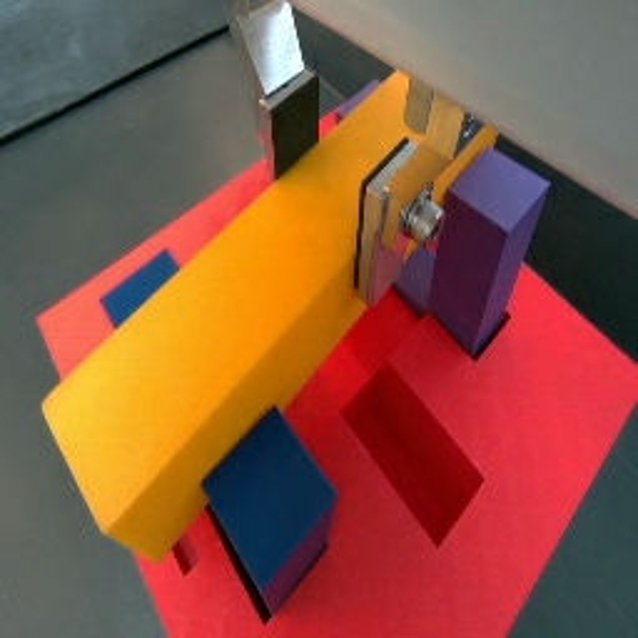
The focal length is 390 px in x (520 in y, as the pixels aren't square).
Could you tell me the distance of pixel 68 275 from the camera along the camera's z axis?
0.949ft

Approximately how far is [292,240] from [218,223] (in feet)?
0.42

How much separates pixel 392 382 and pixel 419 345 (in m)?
0.02

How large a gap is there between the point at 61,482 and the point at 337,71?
348 mm

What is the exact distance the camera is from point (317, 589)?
156mm

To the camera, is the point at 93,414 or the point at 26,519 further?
the point at 26,519

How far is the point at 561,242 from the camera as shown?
0.896ft

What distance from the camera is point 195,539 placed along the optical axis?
0.17m

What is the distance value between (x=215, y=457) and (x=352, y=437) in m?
0.08

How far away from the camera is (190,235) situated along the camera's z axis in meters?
0.24

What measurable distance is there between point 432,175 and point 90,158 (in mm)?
341

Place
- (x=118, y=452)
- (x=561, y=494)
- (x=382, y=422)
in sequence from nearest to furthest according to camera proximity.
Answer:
(x=118, y=452), (x=561, y=494), (x=382, y=422)

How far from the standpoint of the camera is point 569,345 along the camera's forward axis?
0.676 feet

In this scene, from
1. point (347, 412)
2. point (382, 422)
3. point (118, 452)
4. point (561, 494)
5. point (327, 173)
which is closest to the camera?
point (118, 452)

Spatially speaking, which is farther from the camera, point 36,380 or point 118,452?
point 36,380

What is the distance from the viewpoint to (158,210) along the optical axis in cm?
31.8

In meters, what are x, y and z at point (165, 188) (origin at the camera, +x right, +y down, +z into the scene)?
(-0.124, -0.084, 0.330)

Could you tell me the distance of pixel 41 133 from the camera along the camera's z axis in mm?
359

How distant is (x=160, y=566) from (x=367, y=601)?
0.278ft

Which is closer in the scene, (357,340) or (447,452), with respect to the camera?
(447,452)

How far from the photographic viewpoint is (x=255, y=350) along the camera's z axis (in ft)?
0.36

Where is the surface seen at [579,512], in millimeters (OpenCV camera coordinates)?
(155, 84, 223)

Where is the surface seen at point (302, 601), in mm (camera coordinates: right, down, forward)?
(-4, 85, 154)
